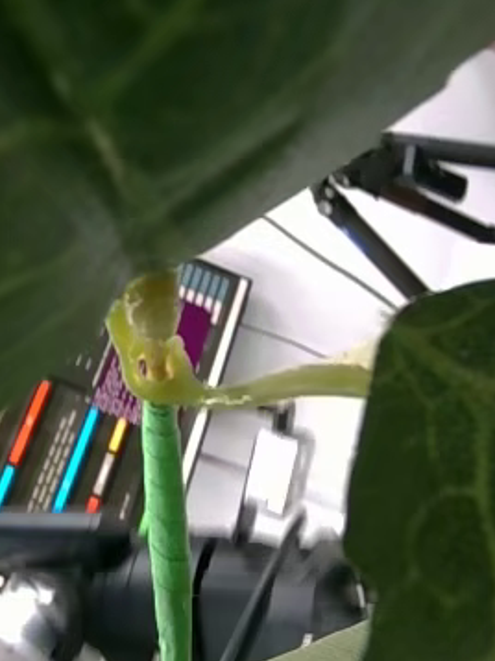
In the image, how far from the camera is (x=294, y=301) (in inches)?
94.44

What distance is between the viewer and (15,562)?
435mm

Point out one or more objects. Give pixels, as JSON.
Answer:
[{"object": "blue flower", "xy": [167, 541]}]

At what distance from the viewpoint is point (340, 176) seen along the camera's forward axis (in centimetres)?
116.5

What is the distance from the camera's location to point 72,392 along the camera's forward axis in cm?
203.6

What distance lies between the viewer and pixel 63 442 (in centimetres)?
200.4

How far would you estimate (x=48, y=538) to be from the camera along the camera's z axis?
42.9cm

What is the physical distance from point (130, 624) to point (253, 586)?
82 millimetres

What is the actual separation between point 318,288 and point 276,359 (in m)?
0.266

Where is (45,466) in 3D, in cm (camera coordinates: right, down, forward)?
(-56.6, 38.1, 198.3)

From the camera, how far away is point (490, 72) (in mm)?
2537

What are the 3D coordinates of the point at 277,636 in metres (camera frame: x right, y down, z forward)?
(0.015, 0.152, 0.361)

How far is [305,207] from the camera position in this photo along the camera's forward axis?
2279 mm
